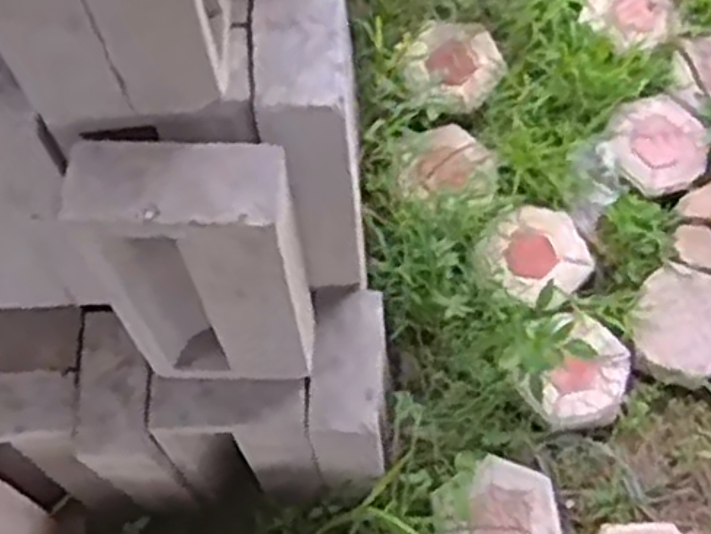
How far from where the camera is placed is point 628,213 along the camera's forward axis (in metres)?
1.671

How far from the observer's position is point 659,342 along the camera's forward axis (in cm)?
166.4

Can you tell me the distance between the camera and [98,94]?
0.928 meters

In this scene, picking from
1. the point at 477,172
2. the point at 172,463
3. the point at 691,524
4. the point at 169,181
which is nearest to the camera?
the point at 169,181

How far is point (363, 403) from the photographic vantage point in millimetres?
1213

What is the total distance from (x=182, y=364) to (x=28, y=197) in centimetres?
27.5

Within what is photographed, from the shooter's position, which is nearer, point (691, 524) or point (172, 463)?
point (172, 463)

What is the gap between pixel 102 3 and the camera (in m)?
0.815

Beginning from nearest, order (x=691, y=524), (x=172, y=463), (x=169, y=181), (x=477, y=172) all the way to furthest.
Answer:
1. (x=169, y=181)
2. (x=172, y=463)
3. (x=691, y=524)
4. (x=477, y=172)

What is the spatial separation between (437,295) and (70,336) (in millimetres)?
557

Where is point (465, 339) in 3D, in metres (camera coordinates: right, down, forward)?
(0.182, 0.119, 1.543)

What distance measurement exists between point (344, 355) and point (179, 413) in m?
0.231

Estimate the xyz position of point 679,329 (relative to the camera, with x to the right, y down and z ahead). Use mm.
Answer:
(579, 110, 1652)

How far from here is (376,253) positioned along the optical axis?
1.562 meters

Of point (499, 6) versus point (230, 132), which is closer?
point (230, 132)

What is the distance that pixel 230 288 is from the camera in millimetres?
1004

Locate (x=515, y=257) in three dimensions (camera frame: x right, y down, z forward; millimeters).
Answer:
(296, -16, 1737)

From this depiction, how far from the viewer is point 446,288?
156.8cm

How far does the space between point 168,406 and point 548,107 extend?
93.7cm

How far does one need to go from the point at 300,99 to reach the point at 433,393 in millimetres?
706

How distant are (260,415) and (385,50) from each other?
774 mm

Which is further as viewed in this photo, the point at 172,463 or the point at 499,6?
the point at 499,6

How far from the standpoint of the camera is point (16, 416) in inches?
48.91
